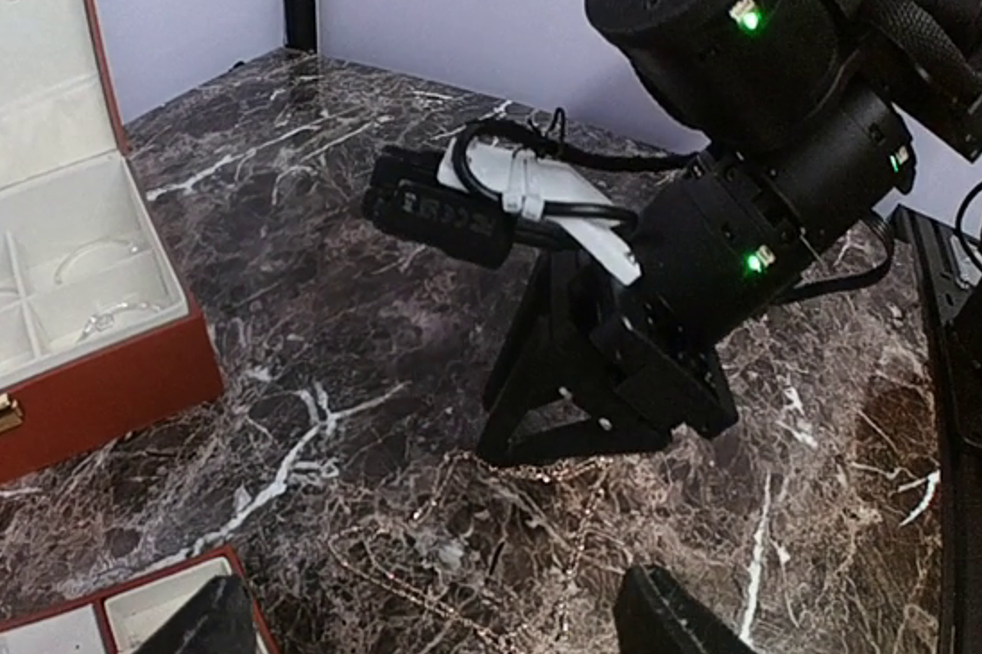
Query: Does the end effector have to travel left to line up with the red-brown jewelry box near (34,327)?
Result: Yes
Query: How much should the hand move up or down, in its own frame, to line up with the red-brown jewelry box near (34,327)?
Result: 2 in down
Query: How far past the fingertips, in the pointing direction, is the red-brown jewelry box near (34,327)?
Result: About 7 in
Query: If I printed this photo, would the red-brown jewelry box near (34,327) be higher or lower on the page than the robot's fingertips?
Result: Higher
